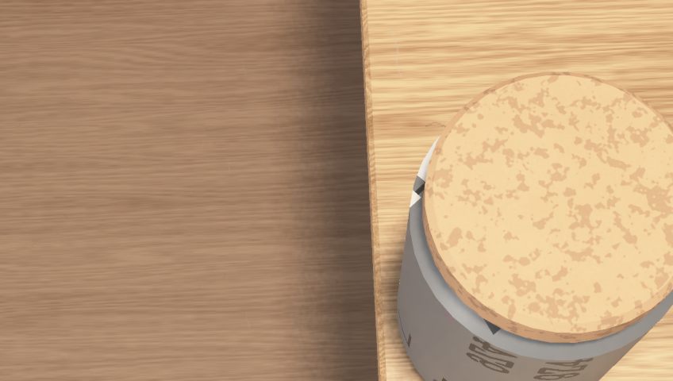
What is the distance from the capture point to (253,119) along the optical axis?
115.4 centimetres

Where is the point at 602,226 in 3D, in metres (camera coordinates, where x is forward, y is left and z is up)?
(0.302, -0.066, -0.009)

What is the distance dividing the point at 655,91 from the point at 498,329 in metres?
0.174

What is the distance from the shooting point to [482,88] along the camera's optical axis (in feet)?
1.477

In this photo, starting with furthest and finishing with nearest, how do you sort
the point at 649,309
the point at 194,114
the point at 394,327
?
the point at 194,114, the point at 394,327, the point at 649,309

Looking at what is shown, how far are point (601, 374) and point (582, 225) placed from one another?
7.5 centimetres

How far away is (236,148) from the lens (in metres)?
1.144

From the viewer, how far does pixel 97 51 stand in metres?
1.180

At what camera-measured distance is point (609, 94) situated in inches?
12.36

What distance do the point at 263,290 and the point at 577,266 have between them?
0.812m

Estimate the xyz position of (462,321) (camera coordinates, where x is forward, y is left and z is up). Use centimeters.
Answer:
(31.4, -3.3, -3.4)

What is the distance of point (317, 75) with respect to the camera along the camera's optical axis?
1169 mm

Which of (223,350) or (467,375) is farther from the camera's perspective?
(223,350)

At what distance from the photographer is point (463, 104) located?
1.470 feet

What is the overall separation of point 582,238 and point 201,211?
0.843 metres

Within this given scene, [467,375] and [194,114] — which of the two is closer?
[467,375]

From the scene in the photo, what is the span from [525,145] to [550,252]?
0.094 feet

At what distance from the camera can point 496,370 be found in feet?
1.102

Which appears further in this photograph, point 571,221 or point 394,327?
point 394,327

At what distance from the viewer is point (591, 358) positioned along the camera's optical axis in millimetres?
313

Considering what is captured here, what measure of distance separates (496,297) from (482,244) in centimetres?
1.4

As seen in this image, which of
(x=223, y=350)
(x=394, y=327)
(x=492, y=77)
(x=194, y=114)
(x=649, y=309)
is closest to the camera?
(x=649, y=309)

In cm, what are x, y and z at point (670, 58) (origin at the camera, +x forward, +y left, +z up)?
(45.3, -12.5, 4.9)
